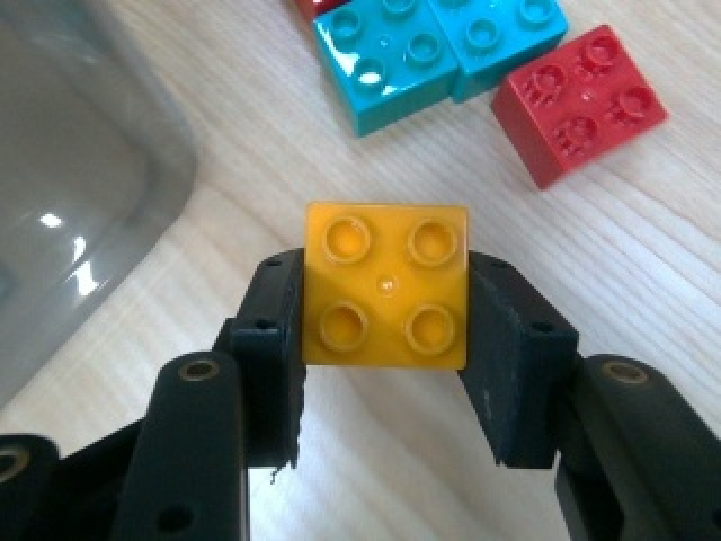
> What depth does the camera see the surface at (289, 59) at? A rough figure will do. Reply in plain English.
The z-distance from the camera to the surface at (289, 59) is 6 in.
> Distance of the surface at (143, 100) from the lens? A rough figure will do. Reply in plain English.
The range from the camera to the surface at (143, 100) is 6 in.
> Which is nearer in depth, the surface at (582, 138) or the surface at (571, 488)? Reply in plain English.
Between the surface at (582, 138) and the surface at (571, 488), the one more in the foreground is the surface at (571, 488).
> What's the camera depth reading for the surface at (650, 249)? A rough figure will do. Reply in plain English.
Looking through the camera, the surface at (650, 249) is about 6 in away.
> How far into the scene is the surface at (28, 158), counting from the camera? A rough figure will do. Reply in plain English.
From where the picture was taken, the surface at (28, 158) is about 6 in away.
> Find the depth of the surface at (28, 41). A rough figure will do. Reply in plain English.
The range from the camera to the surface at (28, 41) is 6 in.
